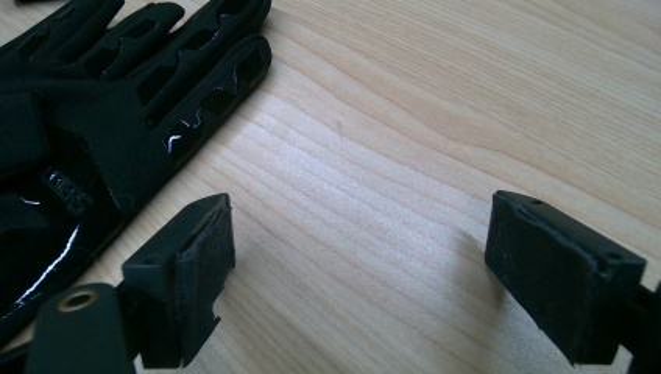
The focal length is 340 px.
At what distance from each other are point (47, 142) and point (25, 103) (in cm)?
1.7

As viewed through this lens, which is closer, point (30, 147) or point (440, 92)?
point (30, 147)

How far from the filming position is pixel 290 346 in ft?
0.303

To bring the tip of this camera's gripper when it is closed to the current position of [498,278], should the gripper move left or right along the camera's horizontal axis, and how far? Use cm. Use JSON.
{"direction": "right", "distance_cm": 3.8}

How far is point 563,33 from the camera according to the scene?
0.156 m

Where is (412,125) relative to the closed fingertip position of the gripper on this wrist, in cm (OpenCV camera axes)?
(2.3, -3.0, 1.7)

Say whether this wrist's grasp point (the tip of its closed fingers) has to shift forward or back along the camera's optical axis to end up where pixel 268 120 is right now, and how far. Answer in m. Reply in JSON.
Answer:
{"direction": "forward", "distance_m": 0.018}

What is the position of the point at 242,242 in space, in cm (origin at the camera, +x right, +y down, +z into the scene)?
(-2.8, 1.8, 10.7)

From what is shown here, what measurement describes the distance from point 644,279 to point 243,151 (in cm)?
13.3

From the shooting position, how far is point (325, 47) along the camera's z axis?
15.1 cm

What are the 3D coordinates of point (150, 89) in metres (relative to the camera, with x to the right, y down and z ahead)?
(-0.066, -0.036, 0.123)

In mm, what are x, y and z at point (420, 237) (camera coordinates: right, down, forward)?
(29, 16, 107)

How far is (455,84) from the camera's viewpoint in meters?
0.140

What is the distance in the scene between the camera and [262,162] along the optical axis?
0.399ft

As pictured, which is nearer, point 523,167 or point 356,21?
point 523,167

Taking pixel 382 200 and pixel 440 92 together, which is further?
pixel 440 92

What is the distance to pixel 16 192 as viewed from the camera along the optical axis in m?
0.104

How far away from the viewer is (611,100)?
0.135 meters

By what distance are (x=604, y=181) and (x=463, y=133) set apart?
0.163ft

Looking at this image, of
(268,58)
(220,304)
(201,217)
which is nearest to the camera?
(201,217)

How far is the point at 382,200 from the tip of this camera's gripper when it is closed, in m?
0.009

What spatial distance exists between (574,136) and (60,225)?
17.8cm

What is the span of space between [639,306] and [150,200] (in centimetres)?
12.7

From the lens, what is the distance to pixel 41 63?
0.407ft

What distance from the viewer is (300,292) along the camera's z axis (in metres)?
0.099

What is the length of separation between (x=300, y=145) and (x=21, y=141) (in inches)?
3.51

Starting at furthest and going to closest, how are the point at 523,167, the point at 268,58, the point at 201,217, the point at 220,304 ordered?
the point at 268,58 > the point at 523,167 > the point at 220,304 > the point at 201,217
